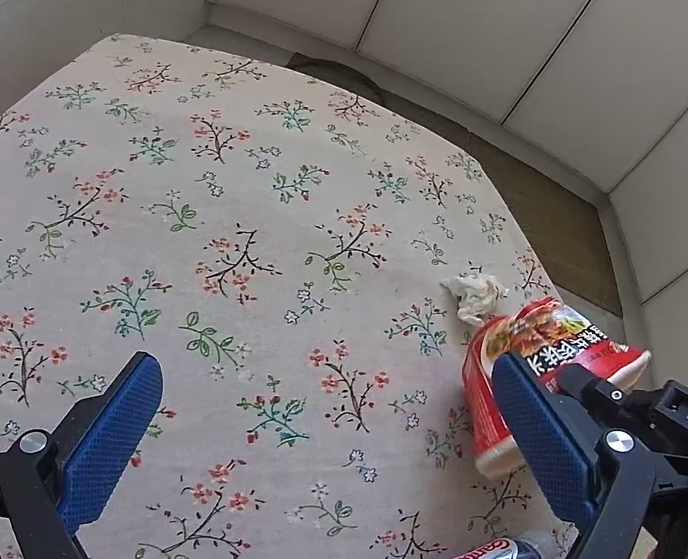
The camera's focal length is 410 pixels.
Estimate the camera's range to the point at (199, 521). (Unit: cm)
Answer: 17.8
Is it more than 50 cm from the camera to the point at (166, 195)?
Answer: no
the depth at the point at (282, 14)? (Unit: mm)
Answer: 792
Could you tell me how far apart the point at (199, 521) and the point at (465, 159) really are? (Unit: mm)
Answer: 415
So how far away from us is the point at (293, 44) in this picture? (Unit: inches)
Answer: 34.2
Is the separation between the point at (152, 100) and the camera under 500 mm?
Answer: yes
